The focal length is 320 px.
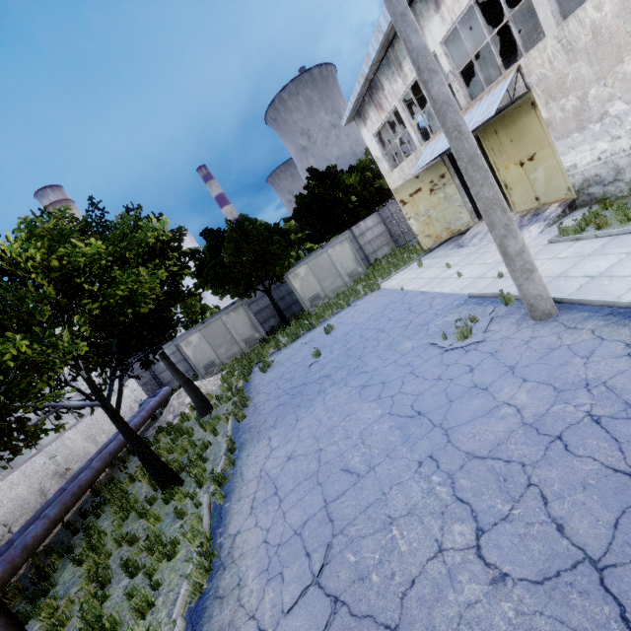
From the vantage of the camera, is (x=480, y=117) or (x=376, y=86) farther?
(x=376, y=86)

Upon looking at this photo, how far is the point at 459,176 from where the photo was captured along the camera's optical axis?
22.8m

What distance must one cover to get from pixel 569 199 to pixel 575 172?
105cm

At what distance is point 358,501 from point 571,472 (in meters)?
2.91

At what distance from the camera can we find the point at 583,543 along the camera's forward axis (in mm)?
3041

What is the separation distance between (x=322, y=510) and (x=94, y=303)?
255 inches

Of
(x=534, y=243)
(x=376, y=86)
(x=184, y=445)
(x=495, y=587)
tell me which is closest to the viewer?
(x=495, y=587)

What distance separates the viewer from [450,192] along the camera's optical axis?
16.5 meters

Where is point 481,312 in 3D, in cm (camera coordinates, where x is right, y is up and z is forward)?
(441, 9, 838)

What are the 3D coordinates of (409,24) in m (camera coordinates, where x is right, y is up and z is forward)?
(1.65, 5.10, 5.53)

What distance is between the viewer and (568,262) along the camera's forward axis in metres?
8.20

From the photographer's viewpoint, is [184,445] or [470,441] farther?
[184,445]

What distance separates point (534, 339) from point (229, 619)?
273 inches

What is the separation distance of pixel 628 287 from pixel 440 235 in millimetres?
12226

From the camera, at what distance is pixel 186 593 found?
5.26 m

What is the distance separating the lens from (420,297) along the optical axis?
490 inches

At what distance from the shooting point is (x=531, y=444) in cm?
426

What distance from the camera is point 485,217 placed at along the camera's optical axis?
6281mm

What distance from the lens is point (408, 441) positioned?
18.5 feet

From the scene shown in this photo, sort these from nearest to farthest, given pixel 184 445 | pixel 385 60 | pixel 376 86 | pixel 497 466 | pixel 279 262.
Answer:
pixel 497 466 → pixel 184 445 → pixel 385 60 → pixel 376 86 → pixel 279 262

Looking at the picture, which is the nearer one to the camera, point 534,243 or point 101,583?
point 101,583

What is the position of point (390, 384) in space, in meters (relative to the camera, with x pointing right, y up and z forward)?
(1.85, -1.68, 7.75)

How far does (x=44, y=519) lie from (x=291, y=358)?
988 centimetres
